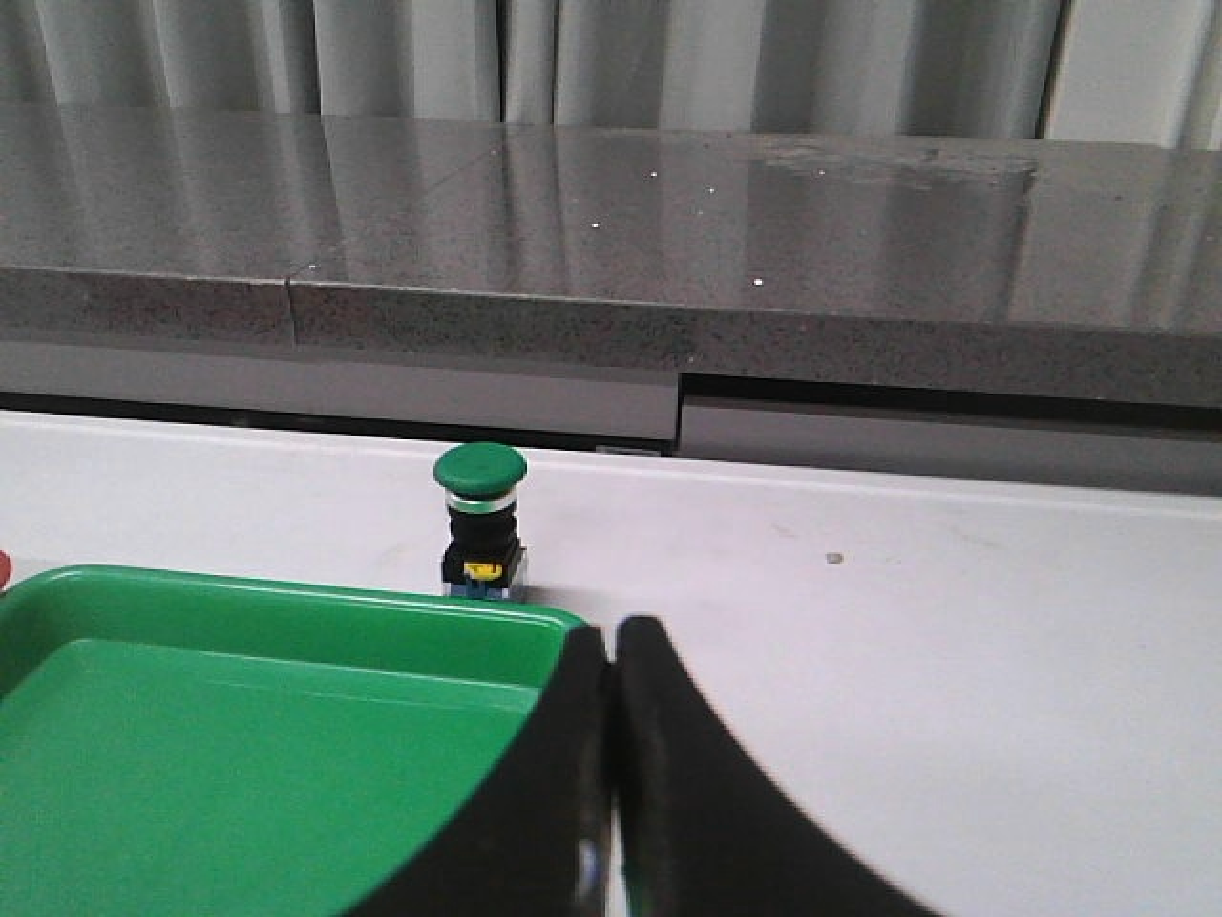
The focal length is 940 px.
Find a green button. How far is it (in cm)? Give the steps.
Position in the image: (478, 469)
Endpoints: (434, 470), (526, 470)
Size in pixels = 526 − 434 = 92 px
True size ≈ 3.7 cm
Depth = focal length × true size / size in pixels = 940 × 3.7 / 92 = 37.8 cm
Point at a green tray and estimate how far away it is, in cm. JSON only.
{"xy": [226, 746], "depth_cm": 35.0}
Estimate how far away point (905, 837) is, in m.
0.320
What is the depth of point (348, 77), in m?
1.154
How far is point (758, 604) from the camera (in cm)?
43.3
